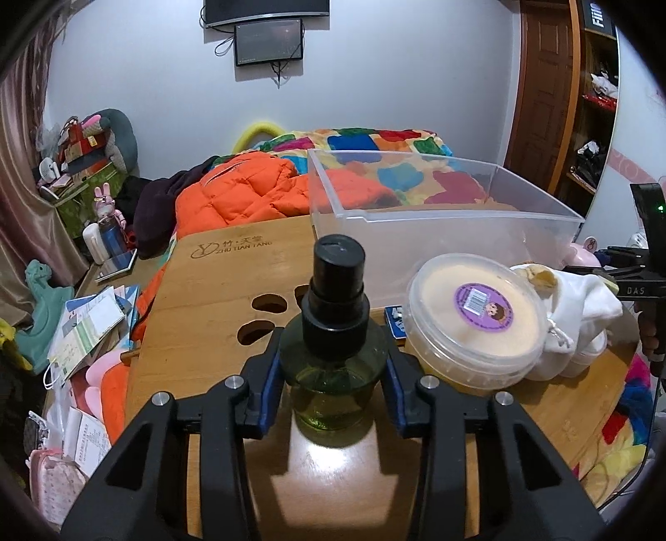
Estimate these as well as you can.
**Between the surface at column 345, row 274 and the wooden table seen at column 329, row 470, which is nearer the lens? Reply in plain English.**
Of the wooden table seen at column 329, row 470 and the surface at column 345, row 274, the one in front from the camera's view is the surface at column 345, row 274.

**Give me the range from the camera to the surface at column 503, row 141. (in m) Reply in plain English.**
Measured from the camera, the surface at column 503, row 141 is 1.823 m away.

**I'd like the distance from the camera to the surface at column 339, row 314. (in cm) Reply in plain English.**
The distance between the lens and the surface at column 339, row 314 is 7.3 cm.

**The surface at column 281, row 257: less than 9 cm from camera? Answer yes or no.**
No.

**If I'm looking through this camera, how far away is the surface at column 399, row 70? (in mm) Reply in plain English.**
The range from the camera to the surface at column 399, row 70 is 1323 mm.

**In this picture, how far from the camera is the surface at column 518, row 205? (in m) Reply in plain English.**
The camera sees the surface at column 518, row 205 at a depth of 0.252 m.

